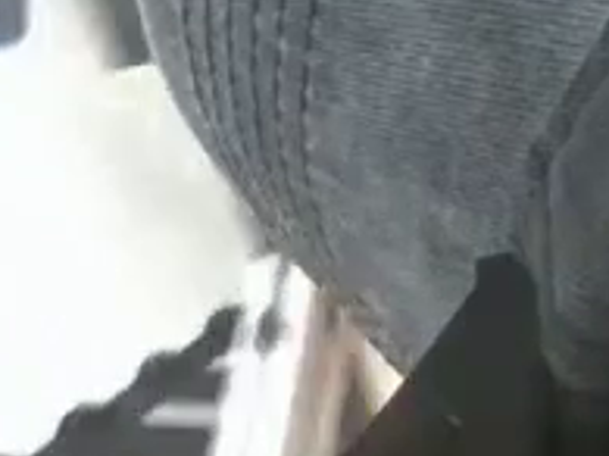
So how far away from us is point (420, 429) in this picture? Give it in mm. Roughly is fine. 69
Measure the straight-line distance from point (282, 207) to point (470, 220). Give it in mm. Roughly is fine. 35
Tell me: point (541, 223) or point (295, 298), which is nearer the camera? point (541, 223)
